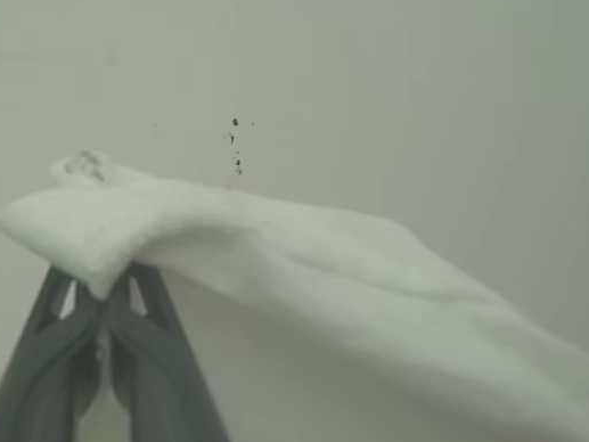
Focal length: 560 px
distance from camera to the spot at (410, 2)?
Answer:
16.5 inches
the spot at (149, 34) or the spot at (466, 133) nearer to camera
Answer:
The spot at (149, 34)
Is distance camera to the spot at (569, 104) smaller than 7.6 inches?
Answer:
No
